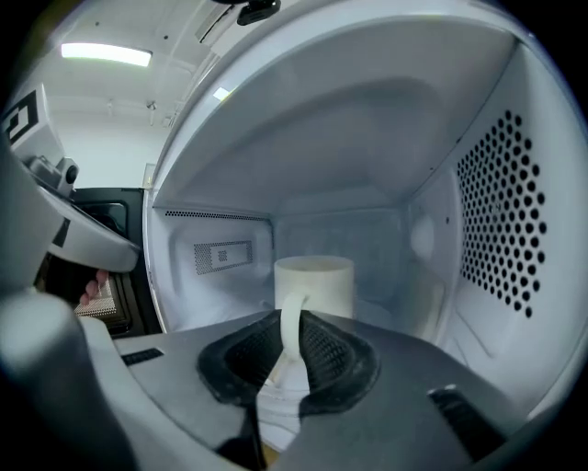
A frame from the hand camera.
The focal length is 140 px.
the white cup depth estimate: 4.7 inches
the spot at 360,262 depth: 10.2 inches
